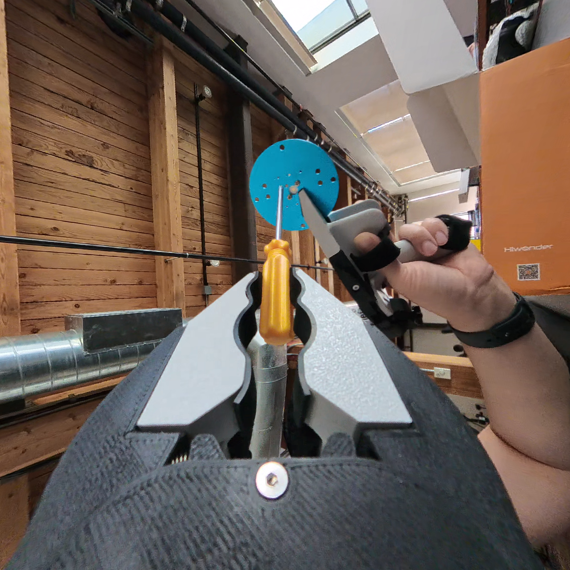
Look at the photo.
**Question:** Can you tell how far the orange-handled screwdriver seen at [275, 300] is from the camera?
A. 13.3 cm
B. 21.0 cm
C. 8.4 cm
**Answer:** A.

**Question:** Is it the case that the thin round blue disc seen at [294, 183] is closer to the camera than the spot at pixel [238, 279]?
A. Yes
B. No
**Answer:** A.

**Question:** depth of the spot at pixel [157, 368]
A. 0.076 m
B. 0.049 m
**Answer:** A.

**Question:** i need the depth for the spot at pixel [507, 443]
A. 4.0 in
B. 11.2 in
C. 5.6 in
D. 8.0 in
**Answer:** B.

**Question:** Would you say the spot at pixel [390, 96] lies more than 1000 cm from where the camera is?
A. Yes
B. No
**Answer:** B.

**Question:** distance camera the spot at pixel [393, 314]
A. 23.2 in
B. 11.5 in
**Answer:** B.

